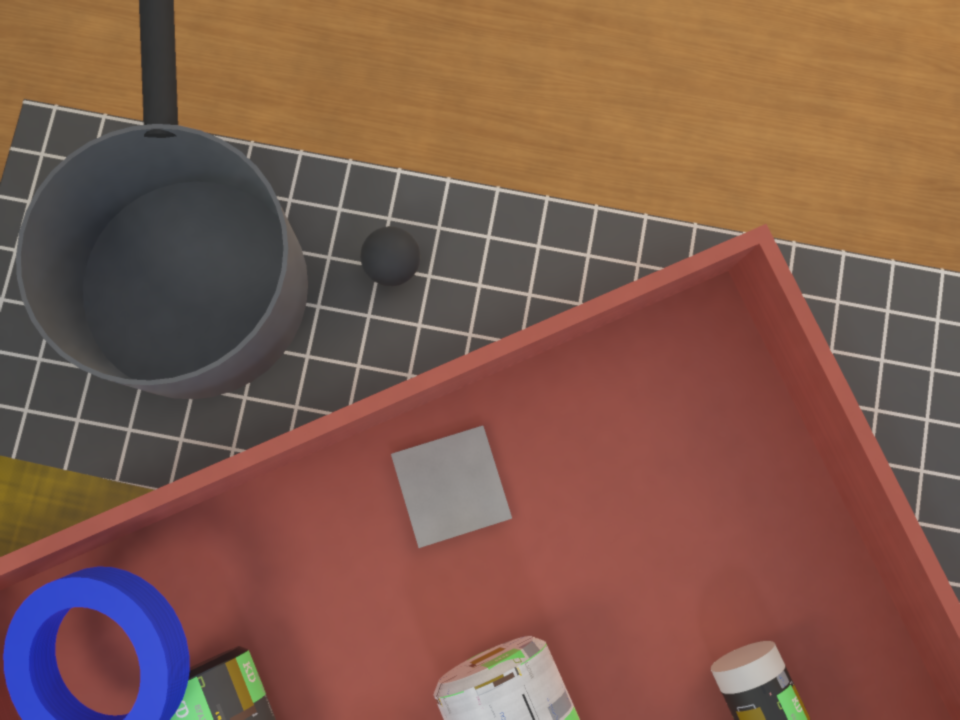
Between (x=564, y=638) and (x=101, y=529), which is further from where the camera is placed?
(x=564, y=638)

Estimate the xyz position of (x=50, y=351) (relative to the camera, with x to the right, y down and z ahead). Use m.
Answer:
(-0.309, -0.006, 0.668)

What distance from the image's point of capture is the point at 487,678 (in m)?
0.561

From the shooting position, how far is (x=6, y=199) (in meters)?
0.685

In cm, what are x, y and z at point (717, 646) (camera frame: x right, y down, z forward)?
(16.5, 19.9, 64.3)

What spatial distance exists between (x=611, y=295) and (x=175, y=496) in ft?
1.003

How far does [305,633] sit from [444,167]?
981 mm

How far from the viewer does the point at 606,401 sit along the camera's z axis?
0.668 meters

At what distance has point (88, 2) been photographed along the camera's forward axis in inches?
59.55

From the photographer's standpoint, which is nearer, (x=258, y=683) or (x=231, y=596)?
(x=258, y=683)

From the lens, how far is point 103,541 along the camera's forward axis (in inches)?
24.63

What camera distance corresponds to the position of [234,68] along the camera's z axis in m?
1.500

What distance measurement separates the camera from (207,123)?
148.4 centimetres

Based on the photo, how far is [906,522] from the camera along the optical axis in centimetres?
58.8

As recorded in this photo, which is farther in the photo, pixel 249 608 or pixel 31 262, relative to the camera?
pixel 249 608

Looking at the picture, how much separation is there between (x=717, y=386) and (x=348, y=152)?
962 millimetres

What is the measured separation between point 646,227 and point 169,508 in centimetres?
39.2
